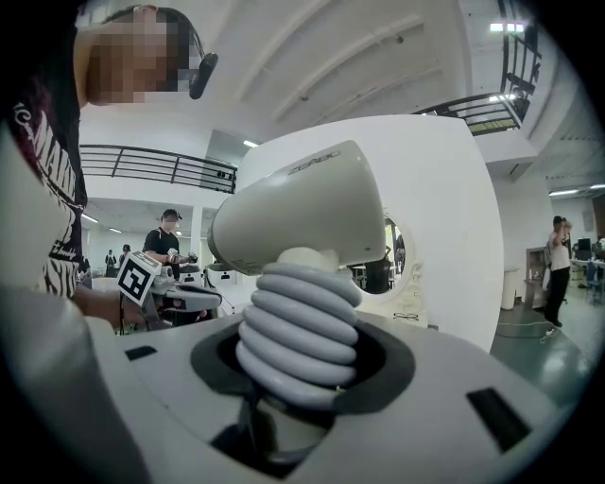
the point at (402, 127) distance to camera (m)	0.72
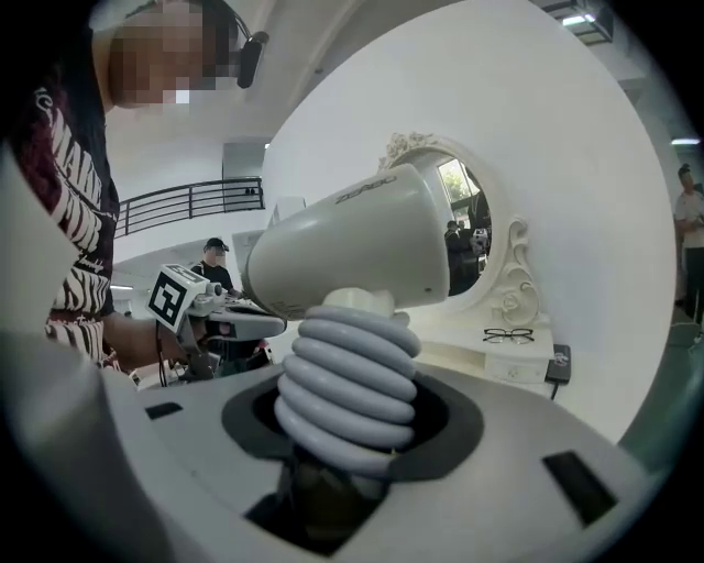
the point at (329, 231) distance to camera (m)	0.07
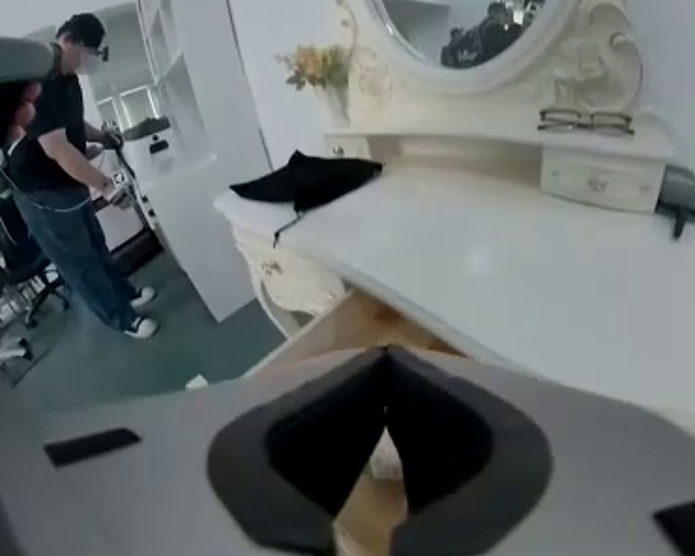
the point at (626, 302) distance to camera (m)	0.19
